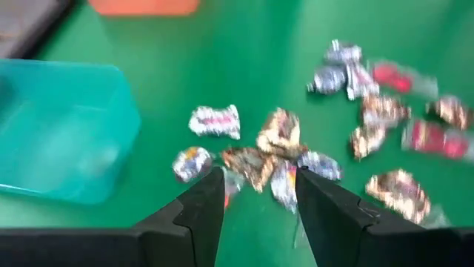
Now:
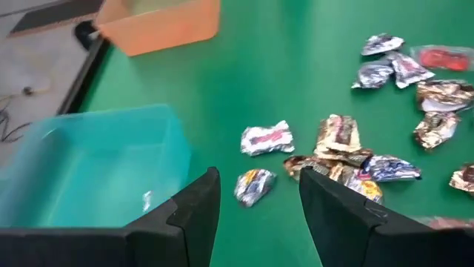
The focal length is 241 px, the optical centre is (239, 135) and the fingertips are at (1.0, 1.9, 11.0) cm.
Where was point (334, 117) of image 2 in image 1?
[280, 111]
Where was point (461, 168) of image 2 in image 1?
[377, 173]
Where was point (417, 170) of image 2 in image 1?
[341, 171]
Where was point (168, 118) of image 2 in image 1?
[118, 82]
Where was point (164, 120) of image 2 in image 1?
[114, 84]
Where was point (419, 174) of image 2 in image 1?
[342, 175]
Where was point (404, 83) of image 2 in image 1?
[353, 91]
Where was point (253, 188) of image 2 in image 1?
[190, 165]
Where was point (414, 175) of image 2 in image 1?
[338, 175]
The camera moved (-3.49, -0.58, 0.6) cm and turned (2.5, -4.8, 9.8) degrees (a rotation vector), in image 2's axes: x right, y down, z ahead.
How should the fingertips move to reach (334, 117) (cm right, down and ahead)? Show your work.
Same point in image 1: (280, 111)
Lens distortion: small
Without the rotation = (280, 111) rotated by (-2.5, 4.8, -9.8) degrees = (297, 113)
Shift in x = 297 − 334 = -37 px
Pixels from centre = 297 − 239 = 58 px
Depth = (focal length × move right − pixels from centre × move ahead) ÷ shift = (241 × (-3.49) − 58 × 0.6) ÷ (-37) = (-841.09 − 34.8) ÷ (-37) = -875.89 ÷ (-37) = 23.7 cm
Right of the camera = (x − centre x) × depth ÷ focal length = (334 − 239) × 23.7 ÷ 241 = 9.3 cm
Down from the camera = (y − centre y) × depth ÷ focal length = (117 − 135) × 23.7 ÷ 241 = -1.8 cm
Offset = (right, down, depth) − fingertips = (9.3, -1.8, 23.7) − (1.0, 1.9, 11.0) = (8.3, -3.7, 12.7) cm
Is that point where the fingertips would close? no
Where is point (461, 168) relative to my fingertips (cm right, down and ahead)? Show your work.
Same point in image 1: (377, 173)
Lens distortion: small
Without the rotation = (377, 173) rotated by (-2.5, 4.8, -9.8) degrees = (412, 159)
Shift in x = 412 − 461 = -49 px
Pixels from centre = 412 − 239 = 173 px
Depth = (focal length × move right − pixels from centre × move ahead) ÷ shift = (241 × (-3.49) − 173 × 0.6) ÷ (-49) = (-841.09 − 103.8) ÷ (-49) = -944.89 ÷ (-49) = 19.3 cm
Right of the camera ≈ 18.0 cm
Down from the camera ≈ 2.7 cm
Offset = (right, down, depth) − fingertips = (18.0, 2.7, 19.3) − (1.0, 1.9, 11.0) = (17.0, 0.8, 8.3) cm
Is that point where the fingertips would close? no
